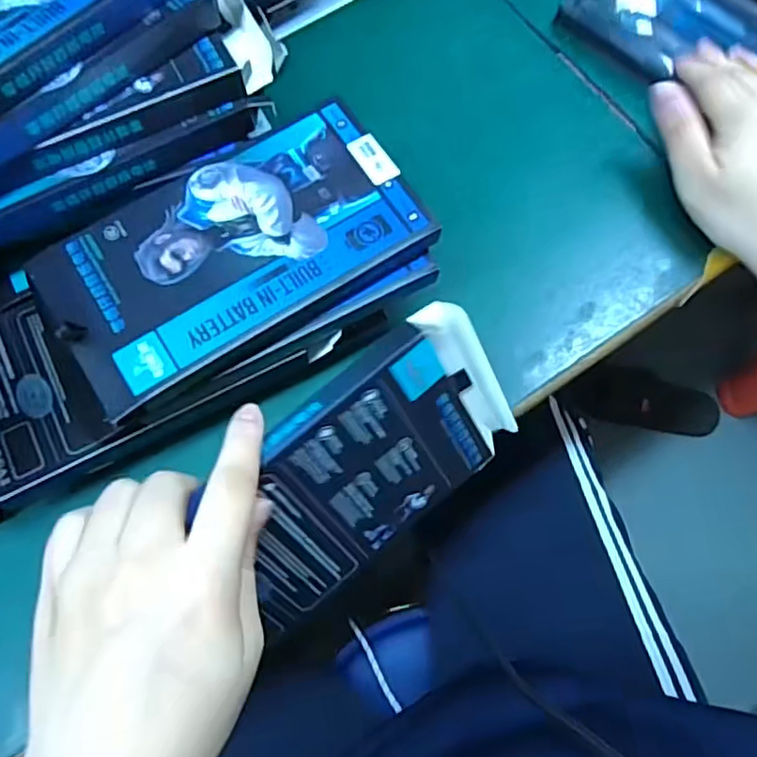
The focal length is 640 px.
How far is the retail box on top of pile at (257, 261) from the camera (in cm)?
31.5
